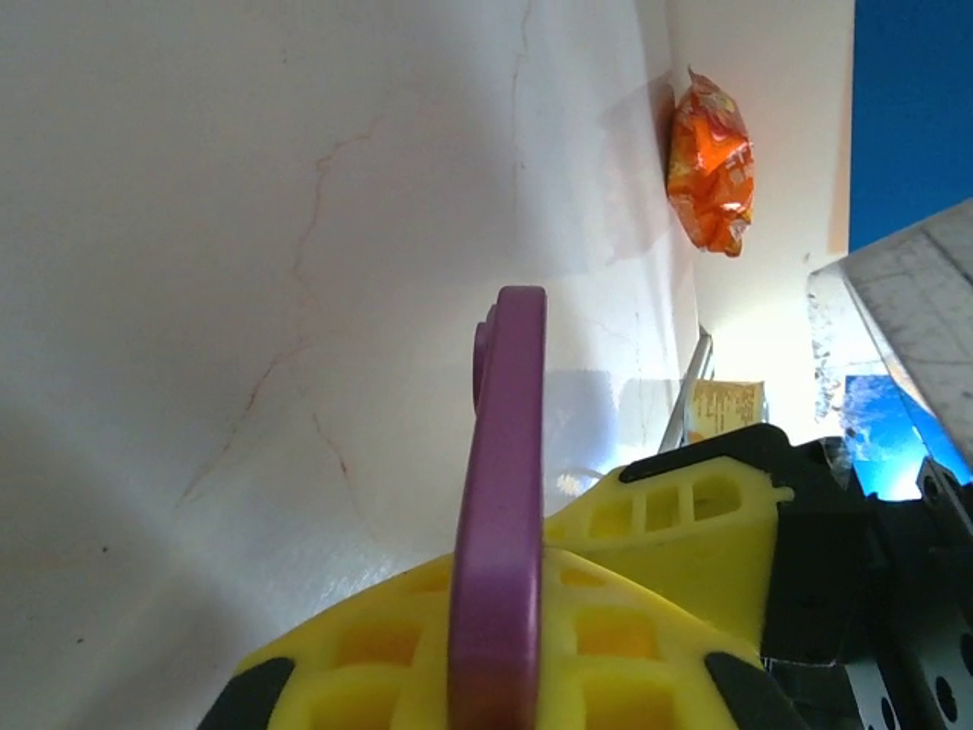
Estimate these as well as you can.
**Question:** Does nudging the orange crinkled packet seen at (710,160) on its right side, as the camera sees it, move it closer or farther, relative to the thin purple slab seen at (510,457)? Format: JSON
**Answer:** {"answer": "closer"}

**Question:** If the photo is trimmed a little at a time from the bottom, which of the thin purple slab seen at (510,457) or the orange crinkled packet seen at (710,160) gets cut off first? Format: JSON
**Answer:** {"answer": "the thin purple slab"}

**Question:** After a pan to centre the orange crinkled packet seen at (710,160) that goes twice as far as needed, on which side of centre does the orange crinkled packet seen at (710,160) end up, right or left? Format: JSON
**Answer:** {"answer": "left"}

**Question:** If the robot must leave behind whichever item appears nearer the top of the photo, which of the orange crinkled packet seen at (710,160) or the thin purple slab seen at (510,457) does it take? Format: JSON
**Answer:** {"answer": "the thin purple slab"}

